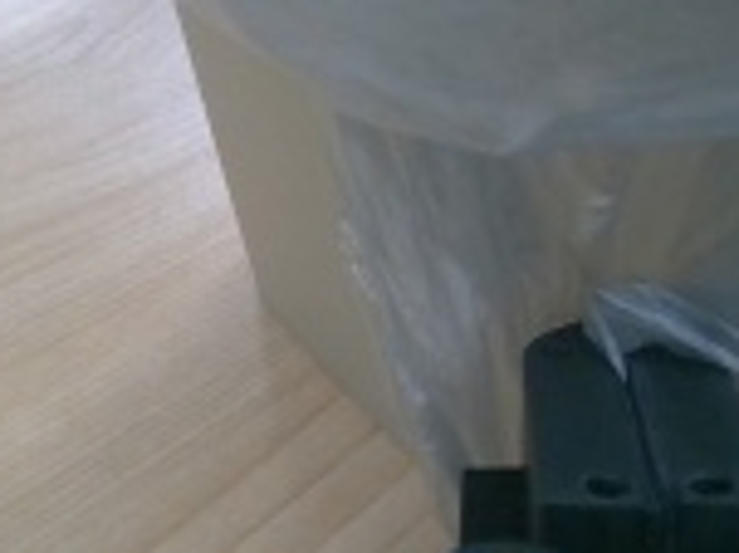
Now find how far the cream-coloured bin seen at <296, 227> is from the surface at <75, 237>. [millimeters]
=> ~79 mm
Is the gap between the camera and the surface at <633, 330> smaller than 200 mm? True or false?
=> true
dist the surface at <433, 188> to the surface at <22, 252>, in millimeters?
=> ~151 mm
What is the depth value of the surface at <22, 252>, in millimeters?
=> ~245 mm
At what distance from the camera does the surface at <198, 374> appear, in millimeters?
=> ~216 mm
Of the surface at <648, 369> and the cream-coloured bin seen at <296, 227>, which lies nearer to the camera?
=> the surface at <648, 369>
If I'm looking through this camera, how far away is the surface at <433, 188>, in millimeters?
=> ~118 mm
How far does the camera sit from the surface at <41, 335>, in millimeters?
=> ~226 mm
